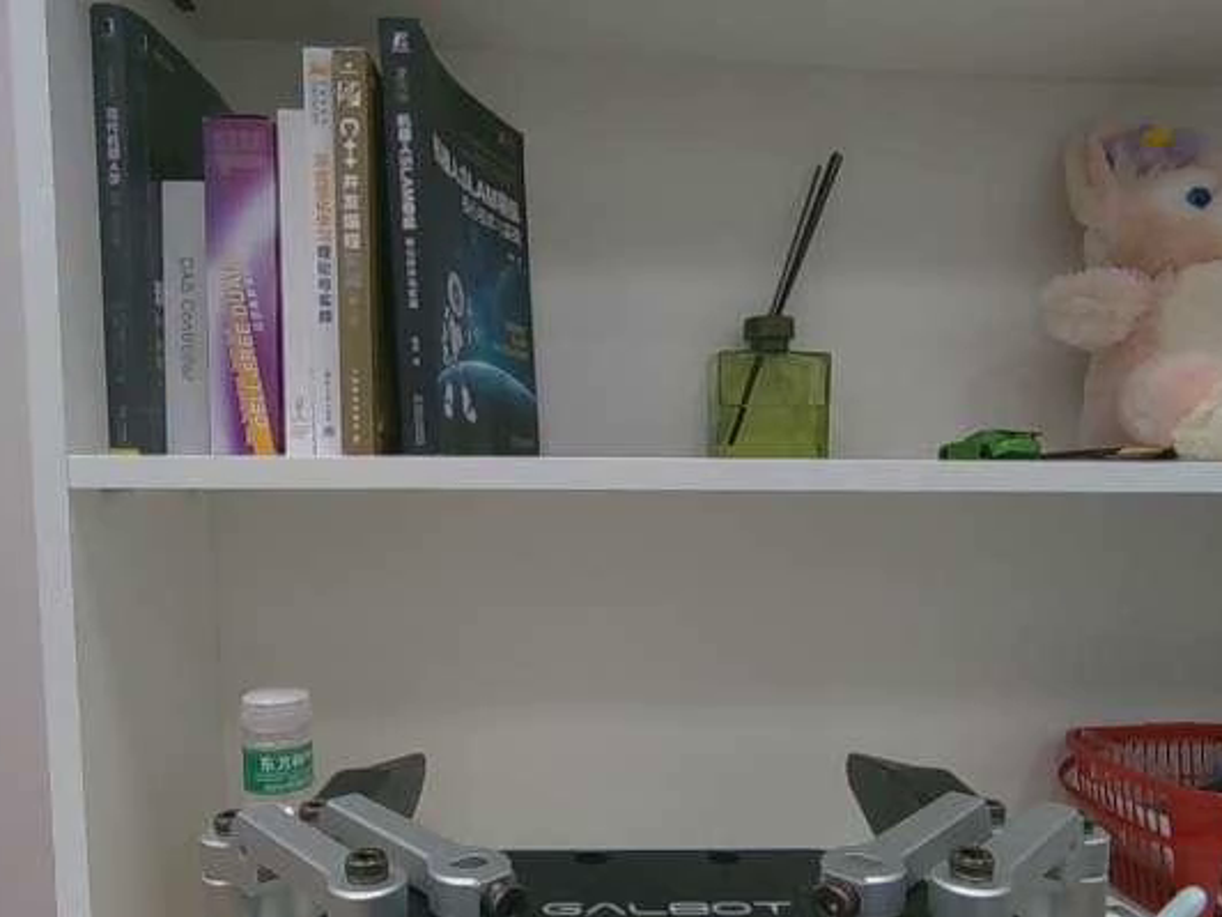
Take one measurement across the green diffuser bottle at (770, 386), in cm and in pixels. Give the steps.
Actual size ~ 9.3 cm
Edges: (713, 386), (830, 386)
Size in pixels = 830 - 713 = 117 px
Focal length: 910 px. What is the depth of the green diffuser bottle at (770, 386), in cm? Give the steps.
Distance from the camera = focal length * actual size / size in pixels = 910 * 9.3 / 117 = 72.3 cm
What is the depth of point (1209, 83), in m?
0.76
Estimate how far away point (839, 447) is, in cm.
75.7
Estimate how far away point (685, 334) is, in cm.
74.3
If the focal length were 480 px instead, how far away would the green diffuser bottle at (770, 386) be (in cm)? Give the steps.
Distance from the camera = focal length * actual size / size in pixels = 480 * 9.3 / 117 = 38.2 cm
